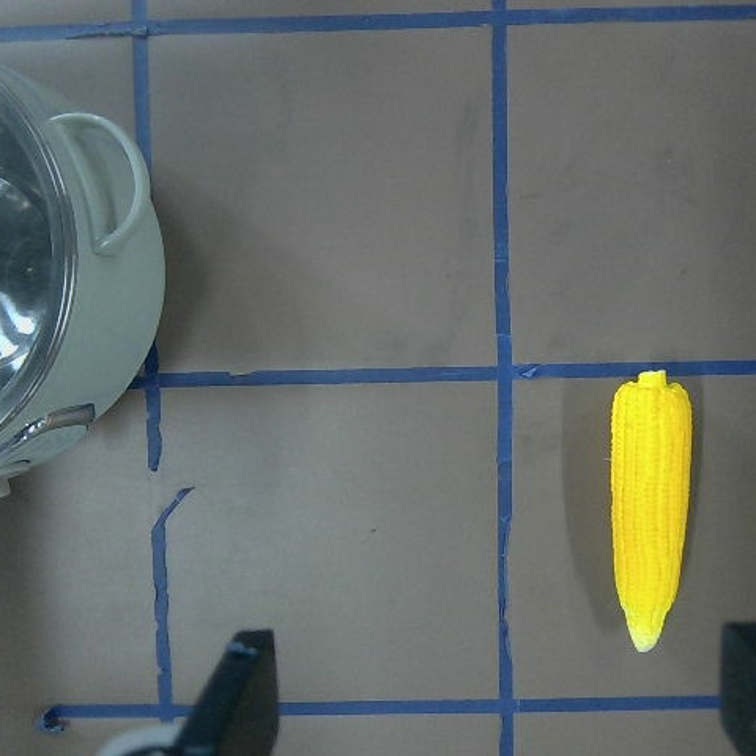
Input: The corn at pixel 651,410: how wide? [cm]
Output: about 4.8 centimeters
